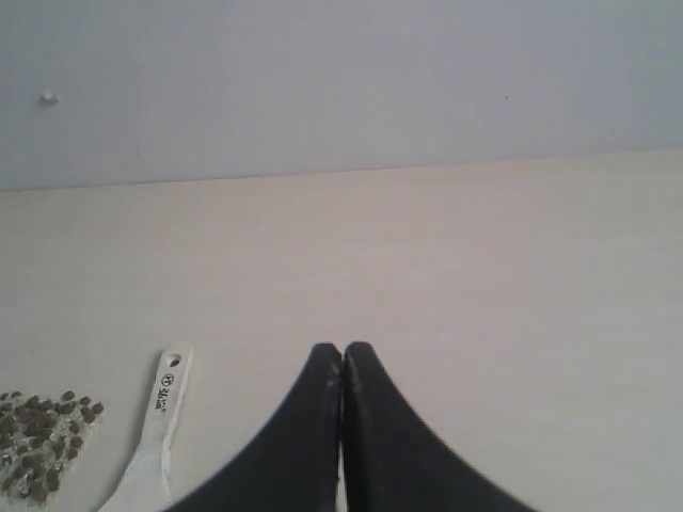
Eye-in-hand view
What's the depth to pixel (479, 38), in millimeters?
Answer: 551mm.
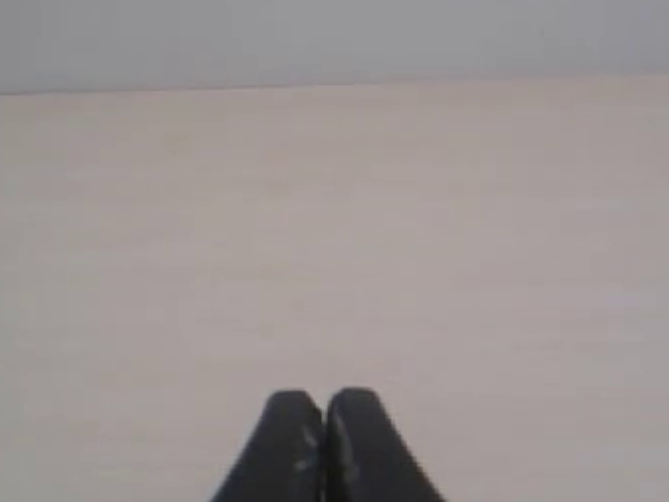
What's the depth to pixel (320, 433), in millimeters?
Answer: 105mm.
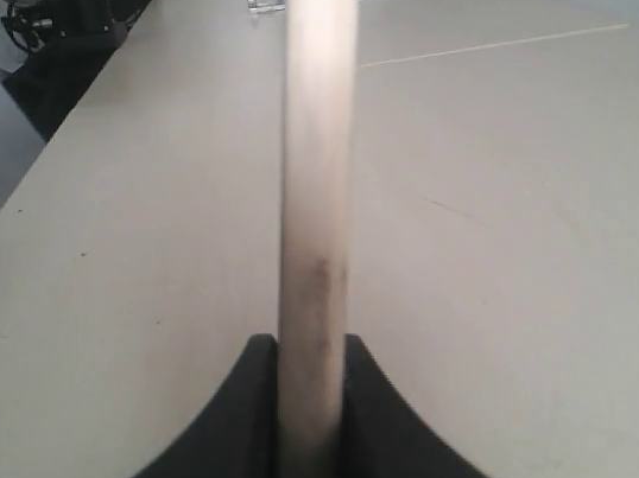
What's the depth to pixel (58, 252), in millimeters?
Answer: 425mm.
